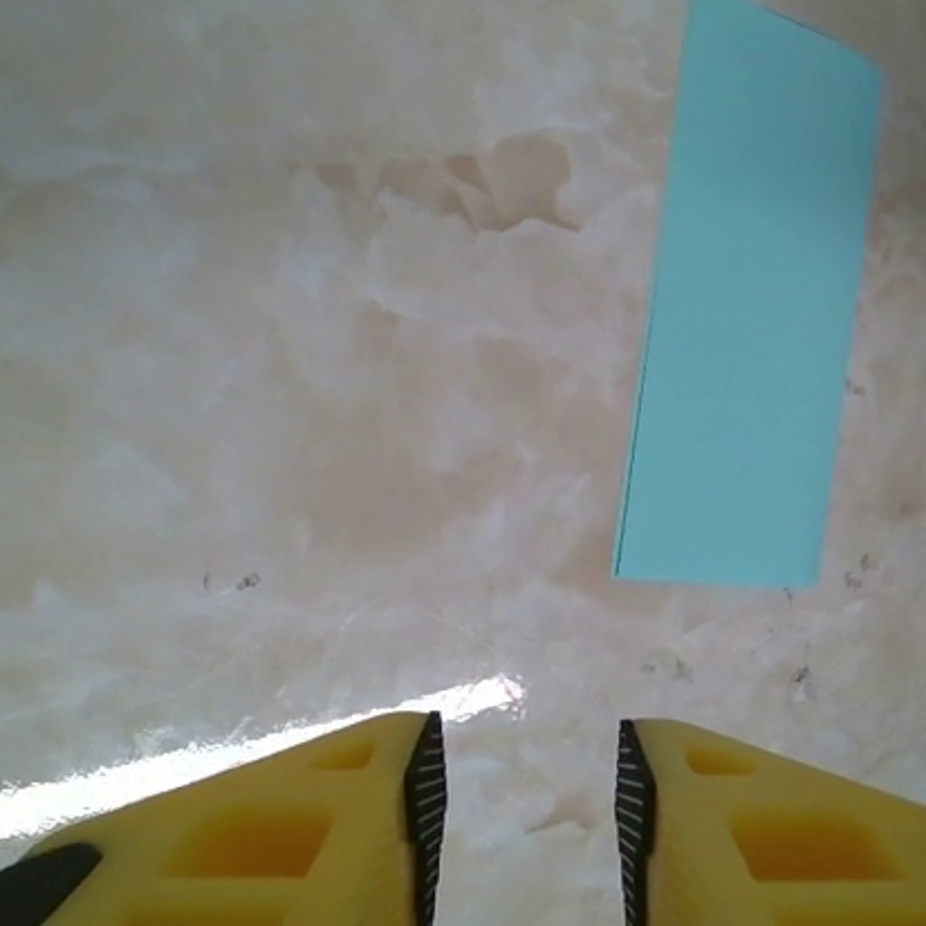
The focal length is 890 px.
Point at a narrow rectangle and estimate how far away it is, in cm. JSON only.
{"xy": [776, 104], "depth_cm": 30.0}
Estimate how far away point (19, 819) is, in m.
0.192
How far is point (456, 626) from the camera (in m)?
0.248
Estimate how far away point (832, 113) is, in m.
0.316
